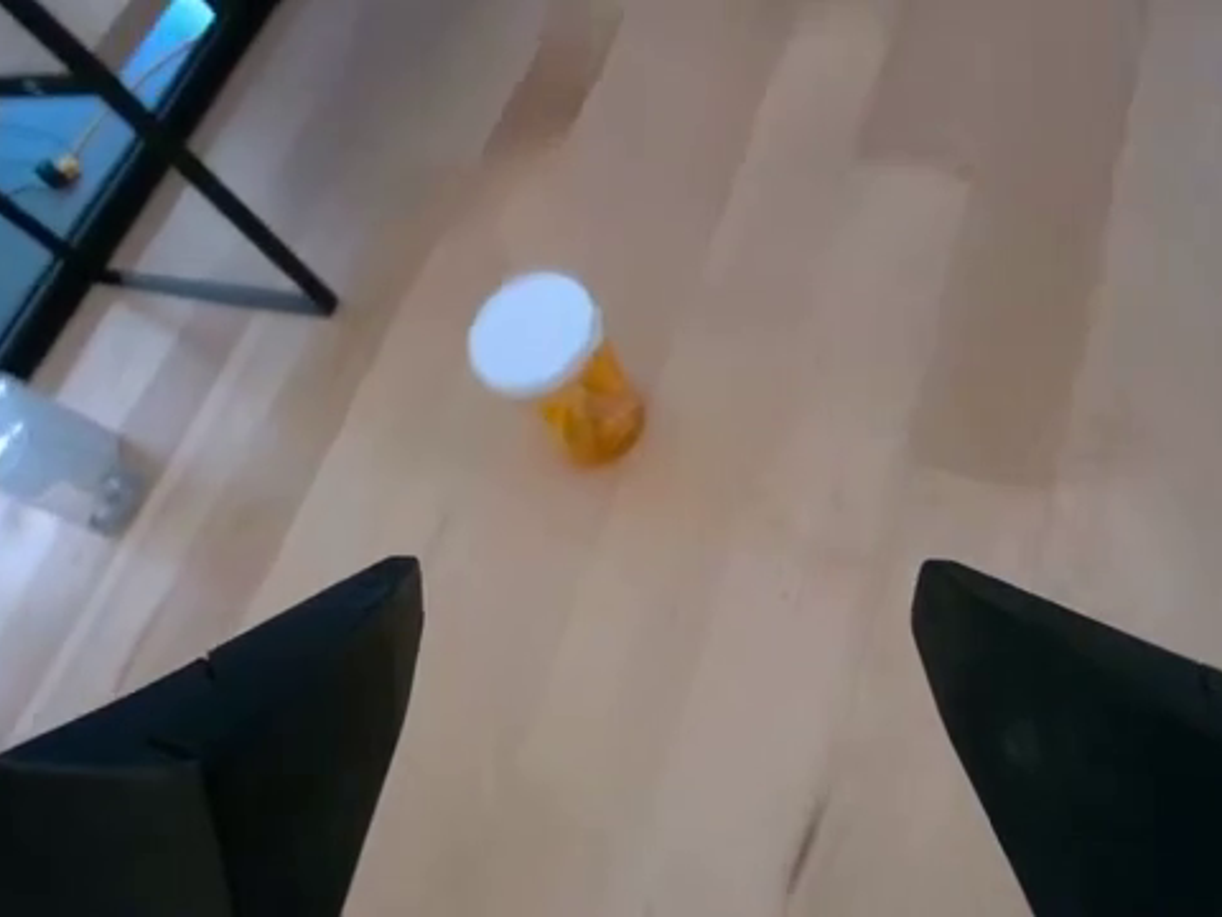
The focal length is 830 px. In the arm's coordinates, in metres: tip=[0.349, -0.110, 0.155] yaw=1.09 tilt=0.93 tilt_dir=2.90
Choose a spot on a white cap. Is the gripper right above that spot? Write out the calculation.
White cap: at (535, 332)
Where the gripper would land: (792, 805)
Error right in the image ≈ -0.059 m
Error up in the image ≈ 0.139 m
Image right, in the arm's axes = (cos(yaw), sin(yaw)) = (cos(1.09), sin(1.09)) = (0.462, 0.887)
Image up, in the arm's axes = (-sin(yaw), cos(yaw)) = (-0.887, 0.462)
Move = error right × image right + error up × image up = -0.059 × (0.462, 0.887) + 0.139 × (-0.887, 0.462) = (-0.151, 0.012) m
New position = tip + move = (0.349, -0.110) + (-0.151, 0.012) = (0.198, -0.098) m
Distance to move = √((-0.151)² + 0.012²) = 0.151 m
Lined up (within 0.02 m)? 0.151 ≥ 0.02, so no
